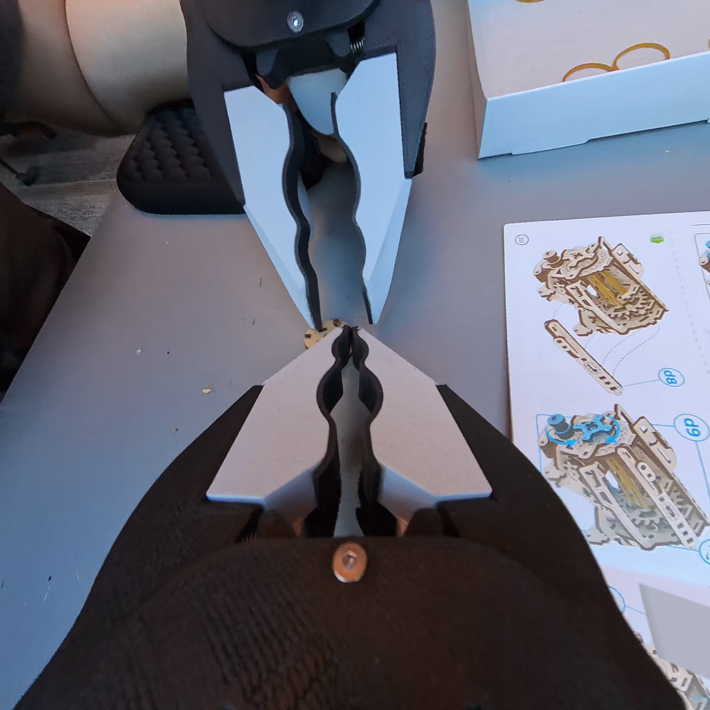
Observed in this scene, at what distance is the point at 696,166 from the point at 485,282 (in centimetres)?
11.6

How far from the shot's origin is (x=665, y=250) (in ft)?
0.454

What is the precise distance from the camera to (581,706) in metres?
0.037

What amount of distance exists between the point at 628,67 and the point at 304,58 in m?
0.199

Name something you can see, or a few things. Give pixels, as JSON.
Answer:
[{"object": "disc", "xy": [315, 338]}]

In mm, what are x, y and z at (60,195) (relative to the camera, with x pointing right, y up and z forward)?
(-1650, 894, 1669)

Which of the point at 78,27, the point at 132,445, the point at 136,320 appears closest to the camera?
the point at 132,445

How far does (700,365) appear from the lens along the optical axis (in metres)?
0.119

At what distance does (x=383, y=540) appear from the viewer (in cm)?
5.3

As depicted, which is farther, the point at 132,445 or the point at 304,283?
the point at 132,445

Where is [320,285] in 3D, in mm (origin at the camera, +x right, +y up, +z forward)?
(-21, 42, 180)

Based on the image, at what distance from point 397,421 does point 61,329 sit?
0.274m

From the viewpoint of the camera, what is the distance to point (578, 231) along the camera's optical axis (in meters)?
0.152

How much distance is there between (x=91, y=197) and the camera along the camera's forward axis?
1.597 metres

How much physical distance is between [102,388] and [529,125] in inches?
11.76

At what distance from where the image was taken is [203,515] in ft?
0.200

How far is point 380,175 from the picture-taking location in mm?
121
